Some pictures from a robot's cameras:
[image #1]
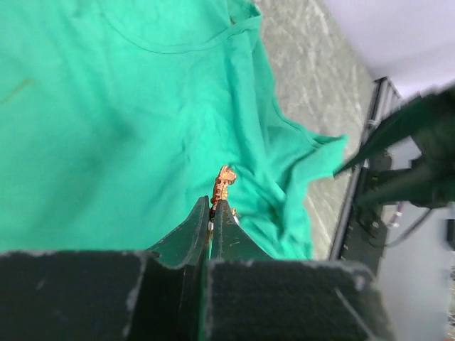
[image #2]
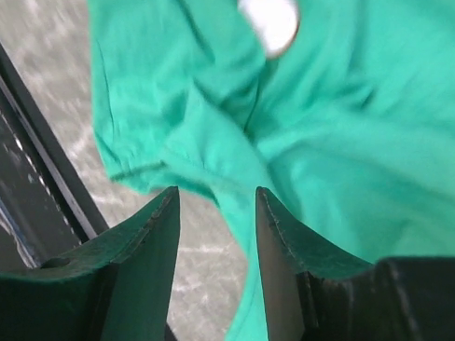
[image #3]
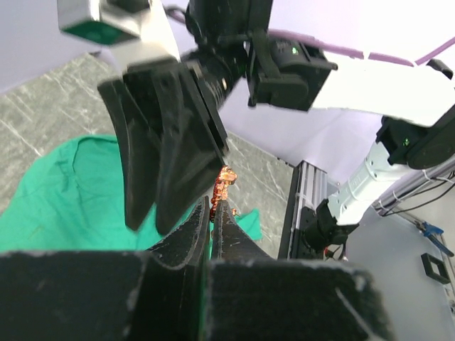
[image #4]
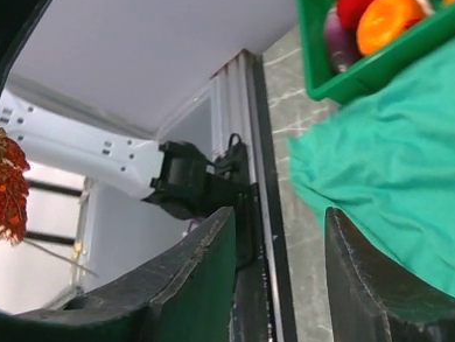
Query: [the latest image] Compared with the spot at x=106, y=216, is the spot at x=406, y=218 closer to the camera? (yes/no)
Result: yes
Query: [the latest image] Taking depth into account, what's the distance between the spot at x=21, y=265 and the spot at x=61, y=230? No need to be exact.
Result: 87 centimeters
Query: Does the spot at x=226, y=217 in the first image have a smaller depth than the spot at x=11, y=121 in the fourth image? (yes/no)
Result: yes
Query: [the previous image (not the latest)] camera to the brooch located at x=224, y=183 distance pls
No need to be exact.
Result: 16 centimeters
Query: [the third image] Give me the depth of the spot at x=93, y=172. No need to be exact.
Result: 57 centimeters
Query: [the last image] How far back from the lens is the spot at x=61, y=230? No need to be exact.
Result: 154 centimeters
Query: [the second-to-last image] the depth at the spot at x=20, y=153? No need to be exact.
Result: 54 centimeters
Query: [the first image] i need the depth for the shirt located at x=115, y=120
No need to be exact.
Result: 27 centimeters
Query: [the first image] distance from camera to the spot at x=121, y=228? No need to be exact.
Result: 25 centimeters
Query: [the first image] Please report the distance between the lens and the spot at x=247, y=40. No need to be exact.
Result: 35 centimeters
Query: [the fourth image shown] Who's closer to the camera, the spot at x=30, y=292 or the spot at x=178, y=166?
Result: the spot at x=178, y=166
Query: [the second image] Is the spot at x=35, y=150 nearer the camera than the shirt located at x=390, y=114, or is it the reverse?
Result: the shirt located at x=390, y=114
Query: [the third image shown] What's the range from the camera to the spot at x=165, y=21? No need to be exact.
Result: 19 centimeters
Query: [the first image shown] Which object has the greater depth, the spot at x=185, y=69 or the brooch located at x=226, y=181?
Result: the spot at x=185, y=69
